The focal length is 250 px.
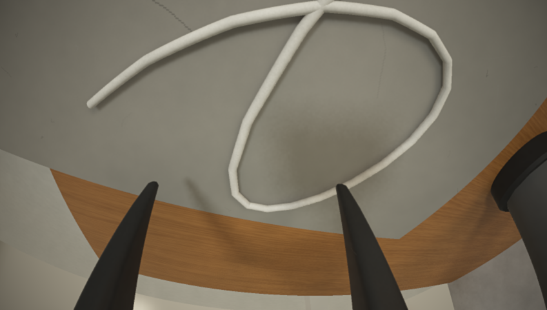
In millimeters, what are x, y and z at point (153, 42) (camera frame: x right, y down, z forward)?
(-47, -44, 85)

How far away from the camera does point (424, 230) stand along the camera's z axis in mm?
211

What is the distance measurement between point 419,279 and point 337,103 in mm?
426

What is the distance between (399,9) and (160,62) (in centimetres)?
9.6

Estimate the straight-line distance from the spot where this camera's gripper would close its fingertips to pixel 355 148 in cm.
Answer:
6.1

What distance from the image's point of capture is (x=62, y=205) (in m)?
1.433

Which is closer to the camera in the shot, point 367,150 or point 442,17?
point 442,17

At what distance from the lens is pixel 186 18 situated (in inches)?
3.14

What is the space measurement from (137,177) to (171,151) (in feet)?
0.125

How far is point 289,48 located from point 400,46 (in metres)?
0.047

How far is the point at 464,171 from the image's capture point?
148mm

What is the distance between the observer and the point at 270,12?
7.6cm

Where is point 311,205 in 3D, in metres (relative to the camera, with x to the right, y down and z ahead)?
(0.025, 0.033, 0.165)

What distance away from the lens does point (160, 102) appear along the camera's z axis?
10.5cm

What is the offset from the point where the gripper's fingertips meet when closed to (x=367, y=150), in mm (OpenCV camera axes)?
(64, -16, 19)

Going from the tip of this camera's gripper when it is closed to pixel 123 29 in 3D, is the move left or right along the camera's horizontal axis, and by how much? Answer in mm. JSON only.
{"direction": "left", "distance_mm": 46}

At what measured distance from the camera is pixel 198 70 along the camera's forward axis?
0.313ft

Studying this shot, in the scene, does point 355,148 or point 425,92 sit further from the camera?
point 355,148

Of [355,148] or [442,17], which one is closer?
[442,17]

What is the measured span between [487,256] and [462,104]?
18.45 inches

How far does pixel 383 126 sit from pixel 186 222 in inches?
5.94

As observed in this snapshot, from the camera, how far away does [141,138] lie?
0.393 feet

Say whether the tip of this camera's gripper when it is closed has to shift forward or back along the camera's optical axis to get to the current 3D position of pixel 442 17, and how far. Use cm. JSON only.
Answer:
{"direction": "back", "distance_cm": 3.5}

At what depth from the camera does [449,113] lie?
0.367 ft

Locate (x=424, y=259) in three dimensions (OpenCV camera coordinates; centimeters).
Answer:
(20.6, 14.3, 28.3)
